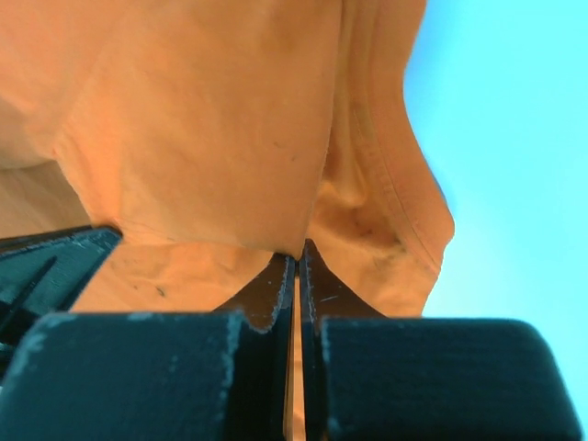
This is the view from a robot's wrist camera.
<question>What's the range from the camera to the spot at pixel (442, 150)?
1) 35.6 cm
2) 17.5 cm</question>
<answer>2) 17.5 cm</answer>
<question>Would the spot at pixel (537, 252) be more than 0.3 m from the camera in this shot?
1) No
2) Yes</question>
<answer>1) No</answer>
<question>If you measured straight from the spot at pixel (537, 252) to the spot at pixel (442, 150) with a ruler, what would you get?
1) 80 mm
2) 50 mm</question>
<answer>1) 80 mm</answer>
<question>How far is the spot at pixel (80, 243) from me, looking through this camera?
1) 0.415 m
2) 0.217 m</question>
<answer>2) 0.217 m</answer>
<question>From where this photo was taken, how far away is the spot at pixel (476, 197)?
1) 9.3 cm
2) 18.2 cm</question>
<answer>2) 18.2 cm</answer>
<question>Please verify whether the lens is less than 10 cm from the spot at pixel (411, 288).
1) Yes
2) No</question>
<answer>2) No</answer>
